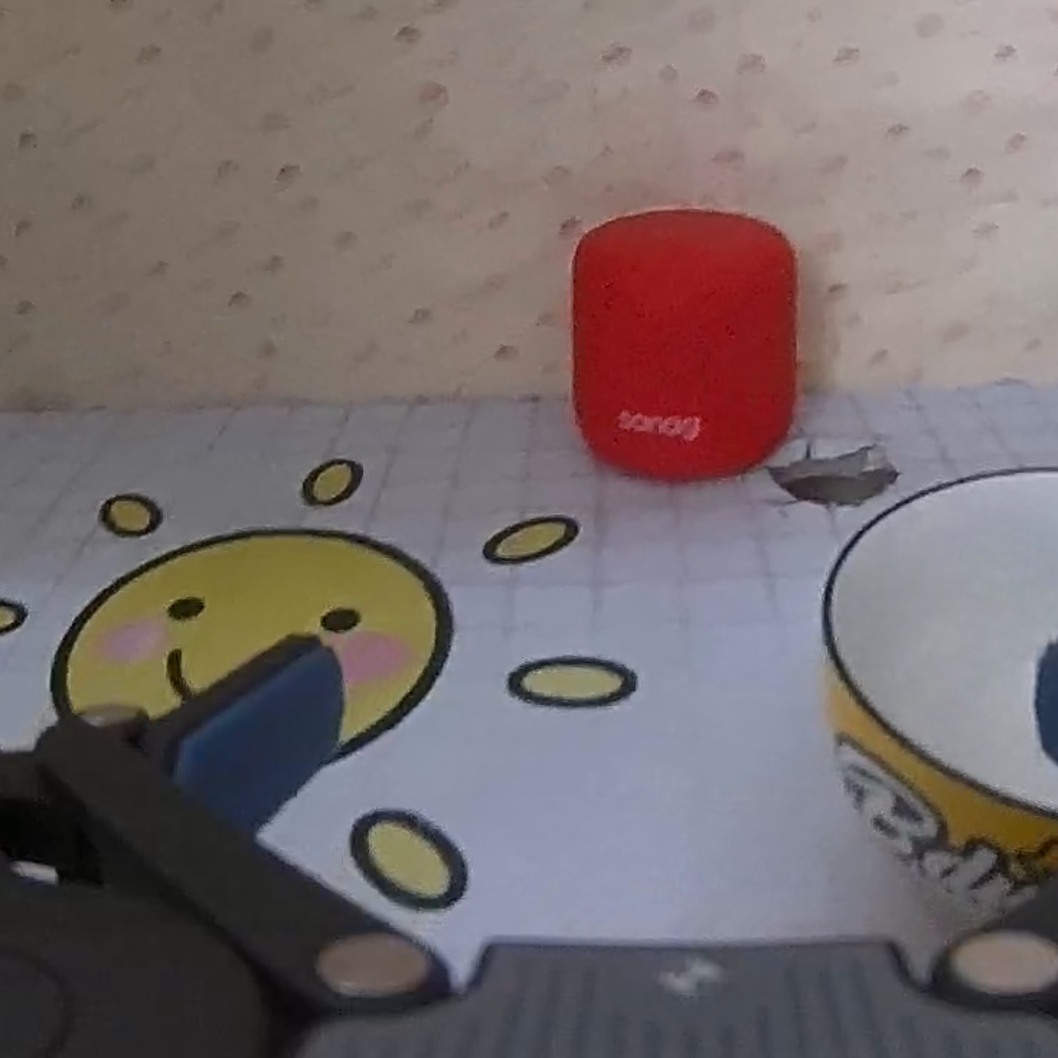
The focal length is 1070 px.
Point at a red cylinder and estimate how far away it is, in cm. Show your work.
Location: (678, 294)
Opposite edges: (684, 209), (684, 479)
Size in the image = 479 - 209 = 270 px
Real size ≈ 9.2 cm
Depth = focal length * real size / size in the image = 1070 * 9.2 / 270 = 36.5 cm
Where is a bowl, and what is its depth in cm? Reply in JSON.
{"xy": [950, 594], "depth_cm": 21.9}
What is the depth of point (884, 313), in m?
0.41
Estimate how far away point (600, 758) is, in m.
0.24
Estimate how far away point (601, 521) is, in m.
0.34
